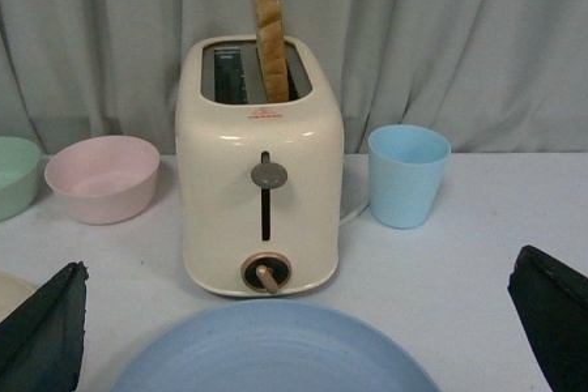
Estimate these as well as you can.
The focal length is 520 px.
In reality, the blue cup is 6 cm wide.
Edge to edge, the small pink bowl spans 11 cm.
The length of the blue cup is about 10 cm.
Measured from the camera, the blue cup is 48 cm away.
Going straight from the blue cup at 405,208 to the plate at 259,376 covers 21 cm.
